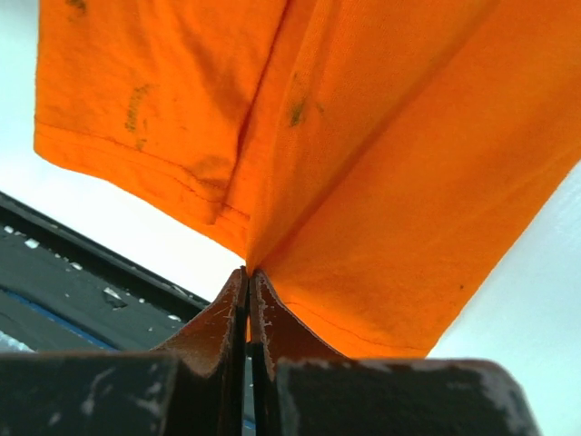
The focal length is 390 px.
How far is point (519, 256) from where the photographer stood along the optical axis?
0.169 metres

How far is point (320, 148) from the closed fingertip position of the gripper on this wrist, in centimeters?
5.7

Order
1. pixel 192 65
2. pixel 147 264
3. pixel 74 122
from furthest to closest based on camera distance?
pixel 147 264, pixel 74 122, pixel 192 65

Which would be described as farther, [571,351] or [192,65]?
[571,351]

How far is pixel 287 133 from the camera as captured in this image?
0.155 metres

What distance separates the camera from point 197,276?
22.4cm

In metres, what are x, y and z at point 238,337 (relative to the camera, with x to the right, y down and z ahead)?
(-0.011, 0.025, 0.082)

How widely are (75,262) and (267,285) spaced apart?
0.182 m

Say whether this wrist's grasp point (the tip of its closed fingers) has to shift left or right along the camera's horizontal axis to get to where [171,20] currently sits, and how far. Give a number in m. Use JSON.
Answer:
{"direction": "left", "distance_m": 0.032}

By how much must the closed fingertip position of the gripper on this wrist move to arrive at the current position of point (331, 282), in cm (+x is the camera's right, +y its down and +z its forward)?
(3.4, 0.8, 3.3)

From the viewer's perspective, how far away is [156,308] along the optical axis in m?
0.244

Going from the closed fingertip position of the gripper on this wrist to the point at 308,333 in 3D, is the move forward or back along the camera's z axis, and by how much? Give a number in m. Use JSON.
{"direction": "back", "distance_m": 0.062}

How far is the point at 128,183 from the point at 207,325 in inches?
5.04

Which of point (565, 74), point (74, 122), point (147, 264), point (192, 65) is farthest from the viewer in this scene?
point (147, 264)

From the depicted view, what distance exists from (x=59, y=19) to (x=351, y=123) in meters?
0.133

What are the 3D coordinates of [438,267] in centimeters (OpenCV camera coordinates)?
(6.3, 2.1, 17.2)

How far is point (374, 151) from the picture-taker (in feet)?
0.515

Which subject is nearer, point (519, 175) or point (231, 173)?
point (519, 175)

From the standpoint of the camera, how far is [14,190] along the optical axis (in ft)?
0.749

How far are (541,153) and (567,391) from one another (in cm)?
12.5

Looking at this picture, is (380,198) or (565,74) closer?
(565,74)

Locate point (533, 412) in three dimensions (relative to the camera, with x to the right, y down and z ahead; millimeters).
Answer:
(123, 99, 206)

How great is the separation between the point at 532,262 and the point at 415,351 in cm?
6.7

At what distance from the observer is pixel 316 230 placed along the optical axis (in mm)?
171

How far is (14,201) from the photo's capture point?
235 mm

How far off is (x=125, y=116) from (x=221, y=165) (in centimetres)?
5.1

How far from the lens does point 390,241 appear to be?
16.9 centimetres
